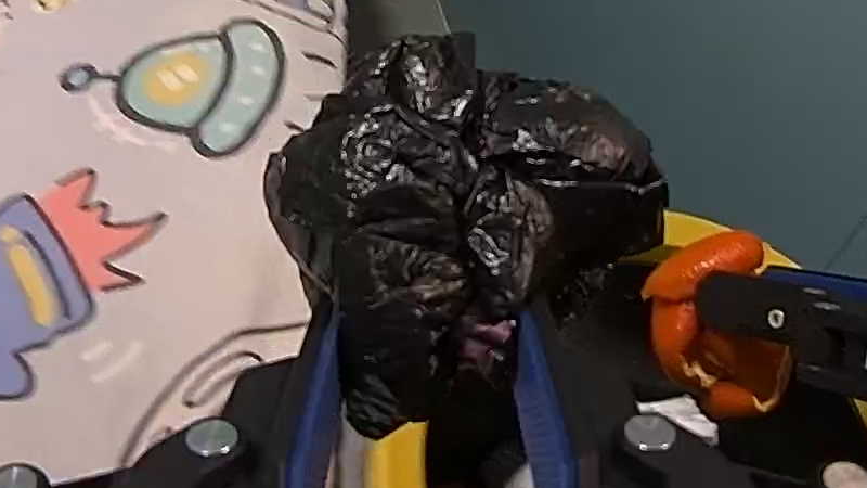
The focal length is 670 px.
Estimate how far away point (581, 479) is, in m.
0.07
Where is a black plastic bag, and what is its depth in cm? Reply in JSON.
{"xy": [439, 194], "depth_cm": 11.2}
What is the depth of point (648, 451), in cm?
7.4
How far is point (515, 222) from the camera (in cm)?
11.3
